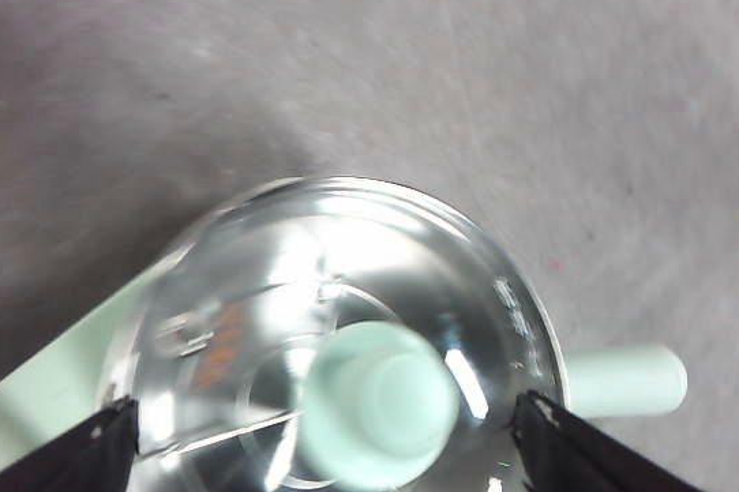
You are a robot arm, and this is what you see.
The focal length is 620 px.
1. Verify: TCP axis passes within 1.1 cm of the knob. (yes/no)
no
